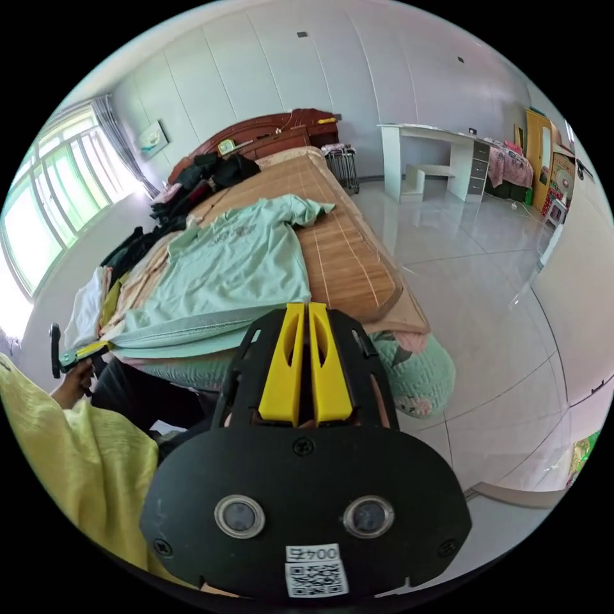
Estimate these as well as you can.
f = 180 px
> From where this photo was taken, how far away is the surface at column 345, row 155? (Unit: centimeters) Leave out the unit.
150.8
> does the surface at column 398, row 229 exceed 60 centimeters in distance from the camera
yes
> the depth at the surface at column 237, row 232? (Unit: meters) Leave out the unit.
0.606
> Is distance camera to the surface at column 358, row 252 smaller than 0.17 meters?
no
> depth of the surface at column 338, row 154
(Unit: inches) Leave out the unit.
59.0
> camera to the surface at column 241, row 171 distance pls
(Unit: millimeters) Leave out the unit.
1410
